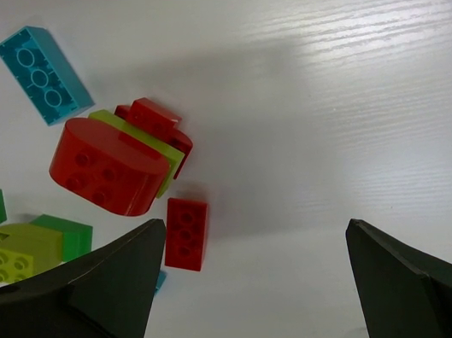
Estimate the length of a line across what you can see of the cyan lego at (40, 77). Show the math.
Actual size ≈ 3.7 cm
Opposite edges: (24, 89), (66, 60)
Apparent size = √((66 - 24)² + (89 - 60)²) = 51 px
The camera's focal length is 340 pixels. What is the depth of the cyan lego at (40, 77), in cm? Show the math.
Depth = focal length · actual size / apparent size = 340 · 3.7 / 51 = 24.7 cm
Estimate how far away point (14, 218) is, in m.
0.307
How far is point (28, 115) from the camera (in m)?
0.272
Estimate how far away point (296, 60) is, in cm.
24.5
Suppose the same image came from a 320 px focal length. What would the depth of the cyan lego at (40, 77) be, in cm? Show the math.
Depth = focal length · actual size / apparent size = 320 · 3.7 / 51 = 23.2 cm
